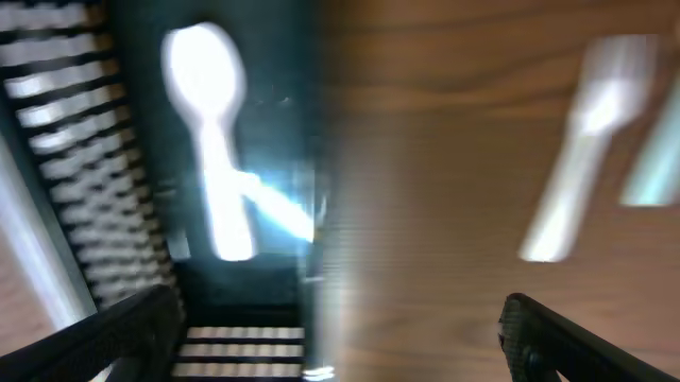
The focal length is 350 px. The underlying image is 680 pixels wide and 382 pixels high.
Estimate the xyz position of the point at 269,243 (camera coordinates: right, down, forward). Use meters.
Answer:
(-0.052, 0.041, 0.264)

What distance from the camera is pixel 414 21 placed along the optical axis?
0.640ft

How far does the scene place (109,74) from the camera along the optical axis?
0.195 meters

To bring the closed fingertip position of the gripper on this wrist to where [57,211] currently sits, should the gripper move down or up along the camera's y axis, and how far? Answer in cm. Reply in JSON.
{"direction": "up", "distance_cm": 2.4}

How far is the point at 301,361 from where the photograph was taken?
0.842 feet

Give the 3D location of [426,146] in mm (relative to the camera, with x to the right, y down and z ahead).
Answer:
(60, -28, 230)

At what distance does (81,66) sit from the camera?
0.174 meters

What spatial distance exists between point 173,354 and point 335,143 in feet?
0.661

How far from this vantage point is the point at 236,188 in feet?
0.794

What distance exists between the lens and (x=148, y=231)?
0.238 m

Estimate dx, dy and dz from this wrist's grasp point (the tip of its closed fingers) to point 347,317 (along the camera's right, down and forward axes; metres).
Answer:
(0.010, 0.078, 0.209)

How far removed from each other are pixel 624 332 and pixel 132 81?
0.450 metres

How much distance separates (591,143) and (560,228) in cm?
6.8

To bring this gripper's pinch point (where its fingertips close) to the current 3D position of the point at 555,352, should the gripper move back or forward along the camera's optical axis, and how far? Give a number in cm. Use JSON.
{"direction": "back", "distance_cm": 2.2}

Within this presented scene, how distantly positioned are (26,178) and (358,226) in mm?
190

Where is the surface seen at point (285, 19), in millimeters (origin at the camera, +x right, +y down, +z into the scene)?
(-29, -95, 193)

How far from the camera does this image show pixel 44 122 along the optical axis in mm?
155

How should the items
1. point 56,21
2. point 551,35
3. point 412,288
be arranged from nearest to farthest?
point 56,21, point 551,35, point 412,288

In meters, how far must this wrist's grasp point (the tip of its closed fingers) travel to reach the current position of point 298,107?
0.151

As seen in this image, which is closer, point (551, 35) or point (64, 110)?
point (64, 110)

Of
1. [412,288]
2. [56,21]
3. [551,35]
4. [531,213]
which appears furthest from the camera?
[412,288]

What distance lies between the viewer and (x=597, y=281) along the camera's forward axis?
286 millimetres

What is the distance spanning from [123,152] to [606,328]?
0.418 meters

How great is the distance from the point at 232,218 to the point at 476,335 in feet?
0.798

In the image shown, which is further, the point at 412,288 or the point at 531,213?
the point at 412,288

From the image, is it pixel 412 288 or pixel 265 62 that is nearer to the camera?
pixel 265 62

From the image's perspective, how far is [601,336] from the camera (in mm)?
317
